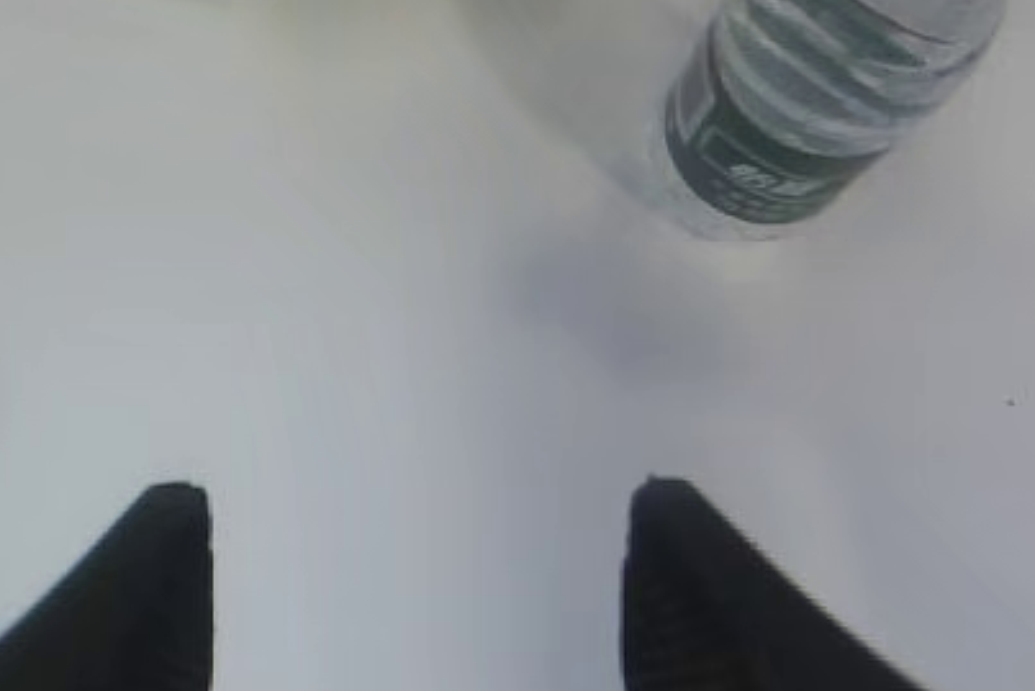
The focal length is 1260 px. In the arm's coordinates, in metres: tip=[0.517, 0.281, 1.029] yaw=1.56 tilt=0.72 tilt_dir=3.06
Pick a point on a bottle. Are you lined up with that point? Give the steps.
Bottle: pixel (866, 1)
Going straight down, the gripper lands at: (350, 658)
Offset right in the picture ≈ 0.106 m
Offset up in the picture ≈ 0.134 m
Picture right, in the arm's axes = (cos(yaw), sin(yaw)) = (cos(1.56), sin(1.56)) = (0.011, 1.000)
Picture up, in the arm's axes = (-sin(yaw), cos(yaw)) = (-1.000, 0.011)
Move = offset right × picture right + offset up × picture up = 0.106 × (0.011, 1.000) + 0.134 × (-1.000, 0.011) = (-0.133, 0.107) m
New position = tip + move = (0.517, 0.281) + (-0.133, 0.107) = (0.384, 0.388) m
Length of the move = √((-0.133)² + 0.107²) = 0.171 m
Lined up (within 0.02 m)? 0.171 ≥ 0.02, so no
